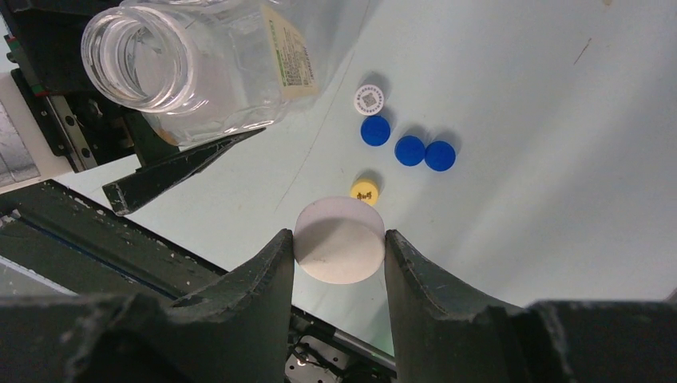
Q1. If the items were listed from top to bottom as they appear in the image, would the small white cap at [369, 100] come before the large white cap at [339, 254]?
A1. Yes.

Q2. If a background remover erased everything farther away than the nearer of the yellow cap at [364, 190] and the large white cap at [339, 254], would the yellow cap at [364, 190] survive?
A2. No.

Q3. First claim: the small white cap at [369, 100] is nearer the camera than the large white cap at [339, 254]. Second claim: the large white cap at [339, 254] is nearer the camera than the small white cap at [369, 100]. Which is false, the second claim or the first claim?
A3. The first claim.

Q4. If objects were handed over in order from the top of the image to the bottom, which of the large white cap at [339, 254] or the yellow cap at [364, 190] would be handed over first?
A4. The yellow cap.

